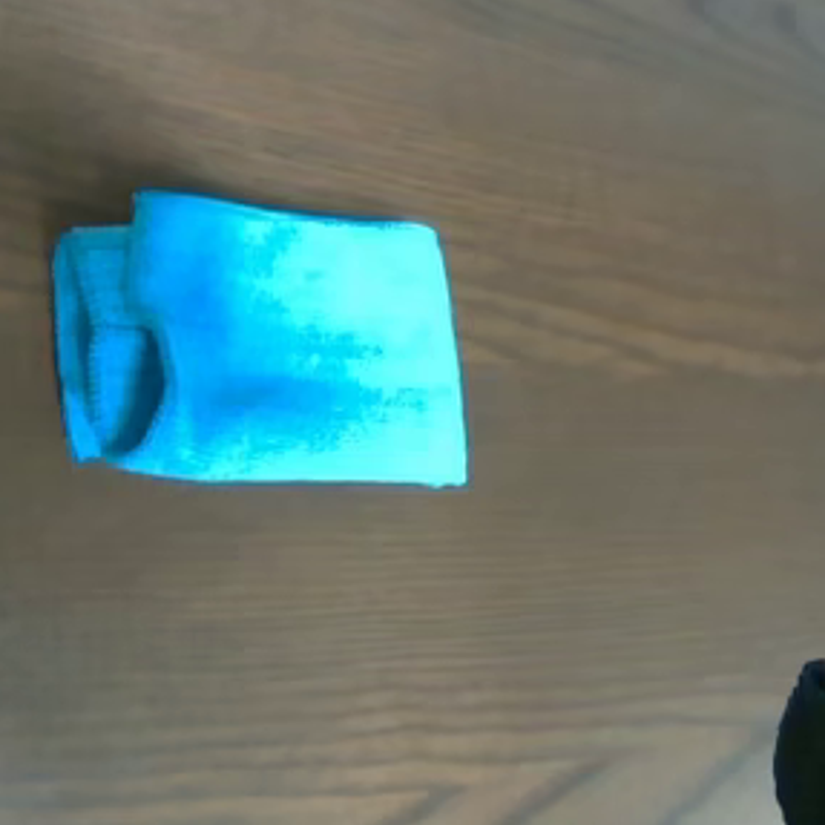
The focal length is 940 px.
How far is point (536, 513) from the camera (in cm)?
42.8
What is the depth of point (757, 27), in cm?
63.5
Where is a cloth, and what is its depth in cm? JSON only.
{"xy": [265, 340], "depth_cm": 34.6}
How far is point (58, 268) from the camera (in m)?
0.337
